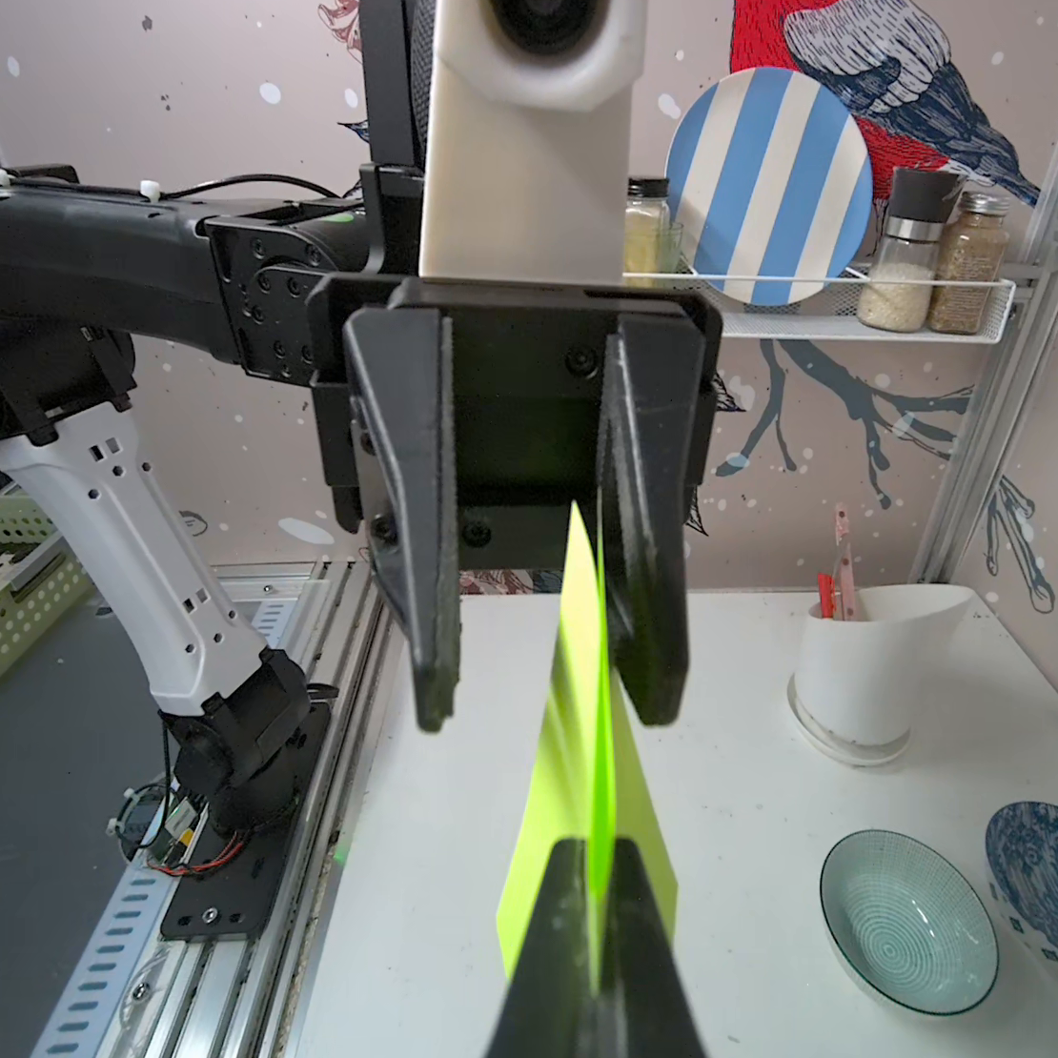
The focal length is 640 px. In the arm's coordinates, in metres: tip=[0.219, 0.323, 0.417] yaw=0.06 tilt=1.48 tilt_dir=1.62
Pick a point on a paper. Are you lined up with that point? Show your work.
Paper: at (590, 800)
Spot straight below the gripper: (594, 871)
Error right in the image ≈ -0.002 m
Error up in the image ≈ 0.000 m
Image right, in the arm's axes = (cos(yaw), sin(yaw)) = (cos(0.06), sin(0.06)) = (0.998, 0.060)
Image up, in the arm's axes = (-sin(yaw), cos(yaw)) = (-0.060, 0.998)
Move = error right · image right + error up · image up = -0.002 · (0.998, 0.060) + 0.000 · (-0.060, 0.998) = (-0.002, 0.000) m
Target = tip + move = (0.219, 0.323) + (-0.002, 0.000) = (0.217, 0.323) m
Length of the move = √((-0.002)² + 0.000²) = 0.002 m
Lined up (within 0.02 m)? 0.002 < 0.02, so yes
